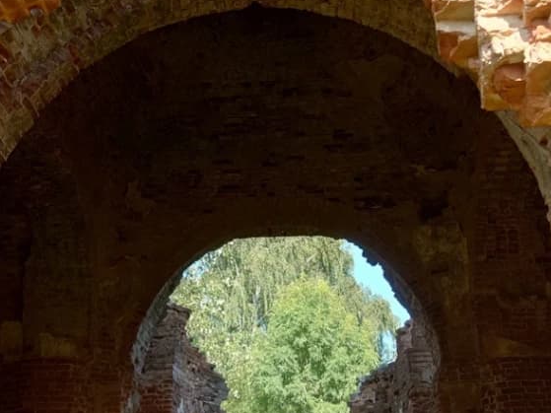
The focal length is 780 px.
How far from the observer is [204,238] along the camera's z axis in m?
10.8

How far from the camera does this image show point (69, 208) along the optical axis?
32.1ft

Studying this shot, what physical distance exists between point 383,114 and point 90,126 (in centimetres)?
398

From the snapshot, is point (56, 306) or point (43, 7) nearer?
point (43, 7)

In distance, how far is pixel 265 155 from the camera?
11.0 m

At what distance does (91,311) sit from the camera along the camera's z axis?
32.6ft

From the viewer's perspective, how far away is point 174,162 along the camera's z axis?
11000 mm

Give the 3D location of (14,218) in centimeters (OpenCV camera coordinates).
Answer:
(-330, 14, 982)

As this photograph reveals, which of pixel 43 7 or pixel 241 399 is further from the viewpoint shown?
pixel 241 399

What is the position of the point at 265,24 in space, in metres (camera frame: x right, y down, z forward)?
(-0.13, -2.45, 10.34)

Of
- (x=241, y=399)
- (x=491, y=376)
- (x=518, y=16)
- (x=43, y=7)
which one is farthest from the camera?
(x=241, y=399)

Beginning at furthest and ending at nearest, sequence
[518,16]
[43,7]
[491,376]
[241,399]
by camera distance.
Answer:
[241,399]
[491,376]
[43,7]
[518,16]

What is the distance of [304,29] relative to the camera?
408 inches

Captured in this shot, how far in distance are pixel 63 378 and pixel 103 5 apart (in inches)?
188

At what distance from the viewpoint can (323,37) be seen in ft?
34.0

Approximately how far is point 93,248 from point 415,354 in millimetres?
5593

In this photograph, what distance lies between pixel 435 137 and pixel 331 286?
14.4 meters

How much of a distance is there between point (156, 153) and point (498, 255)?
15.7 feet

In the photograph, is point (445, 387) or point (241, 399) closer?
point (445, 387)

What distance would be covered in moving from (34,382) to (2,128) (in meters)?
4.43

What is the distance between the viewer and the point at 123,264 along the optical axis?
1049 cm

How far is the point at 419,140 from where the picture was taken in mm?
10657

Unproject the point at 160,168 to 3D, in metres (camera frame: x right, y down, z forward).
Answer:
(-1.63, -0.55, 10.98)
